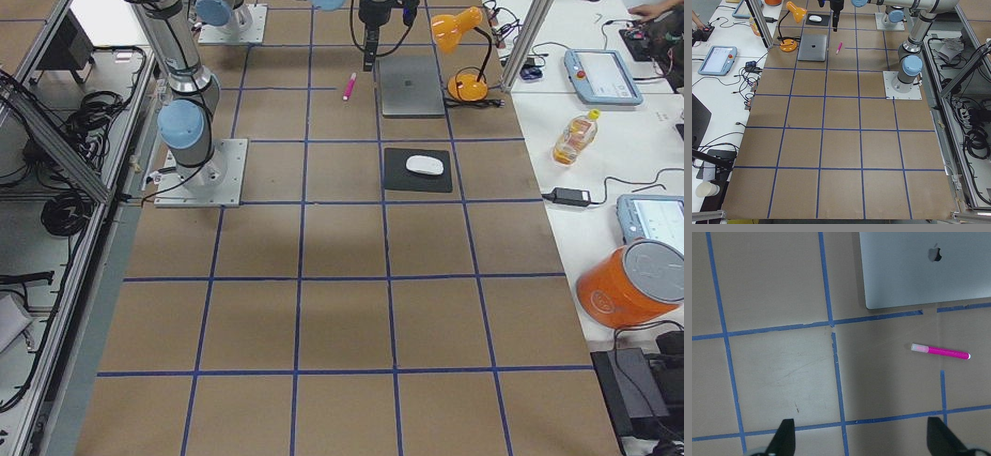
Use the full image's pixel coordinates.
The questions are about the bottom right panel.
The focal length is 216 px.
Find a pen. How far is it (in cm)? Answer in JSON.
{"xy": [940, 351], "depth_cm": 48.4}
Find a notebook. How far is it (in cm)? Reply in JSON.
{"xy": [925, 264], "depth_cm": 46.4}
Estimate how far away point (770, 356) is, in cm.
49.8
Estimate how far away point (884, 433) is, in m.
0.519
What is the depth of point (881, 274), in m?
0.468
